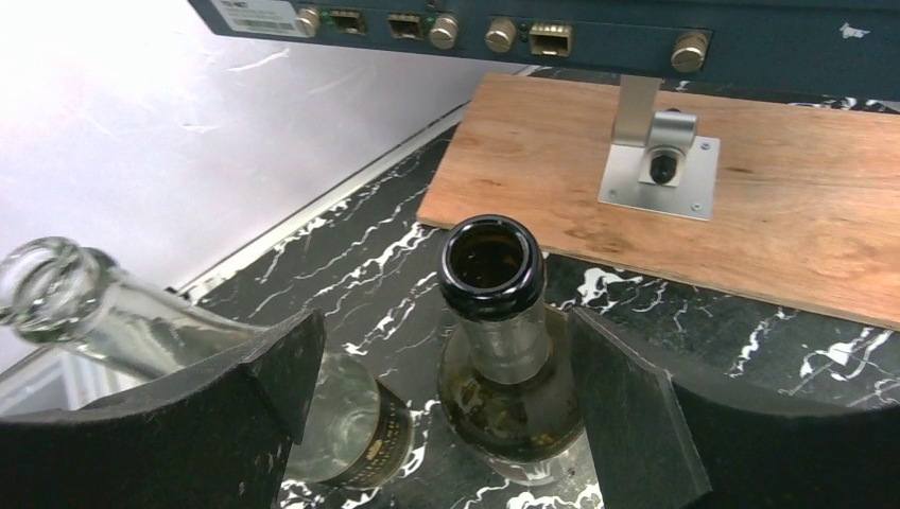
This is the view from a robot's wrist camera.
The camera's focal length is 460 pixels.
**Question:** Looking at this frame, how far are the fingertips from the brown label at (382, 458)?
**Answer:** 204 millimetres

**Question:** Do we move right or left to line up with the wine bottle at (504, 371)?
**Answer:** right

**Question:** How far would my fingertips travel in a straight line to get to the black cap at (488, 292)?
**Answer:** 39 millimetres

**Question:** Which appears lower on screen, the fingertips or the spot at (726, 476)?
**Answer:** the spot at (726, 476)

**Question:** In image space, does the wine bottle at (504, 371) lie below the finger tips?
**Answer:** yes

